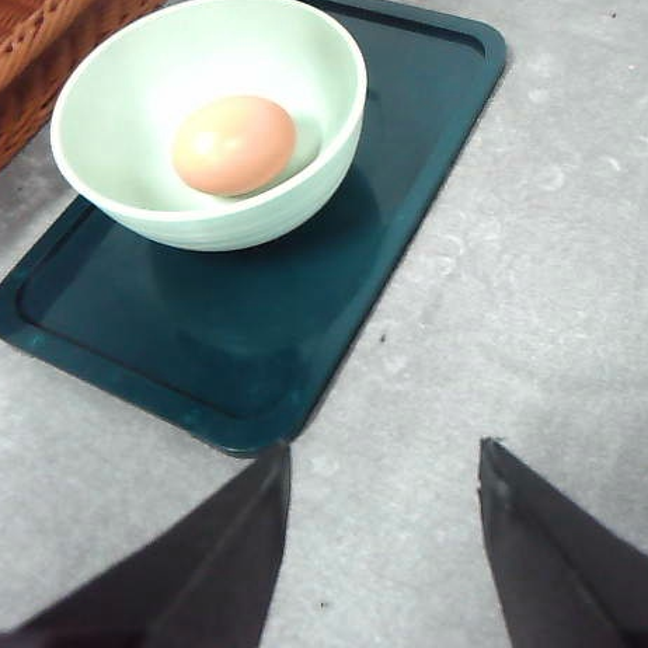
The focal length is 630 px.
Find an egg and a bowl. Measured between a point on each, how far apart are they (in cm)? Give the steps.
Egg: at (234, 143), depth ≈ 28.4 cm
Bowl: at (194, 52), depth ≈ 30.5 cm
Gap across the image ≈ 5.4 cm
Depth gap = 30.5 - 28.4 = 2.1 cm
Total distance = sqrt(gap across the image^2 + depth gap^2) = sqrt(5.4^2 + 2.1^2) = 5.8 cm
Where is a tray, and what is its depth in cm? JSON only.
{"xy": [225, 342], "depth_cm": 27.6}
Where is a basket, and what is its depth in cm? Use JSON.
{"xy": [7, 44], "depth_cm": 28.7}
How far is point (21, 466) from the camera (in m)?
0.261
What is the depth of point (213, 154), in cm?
28.4
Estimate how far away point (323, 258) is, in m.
0.294
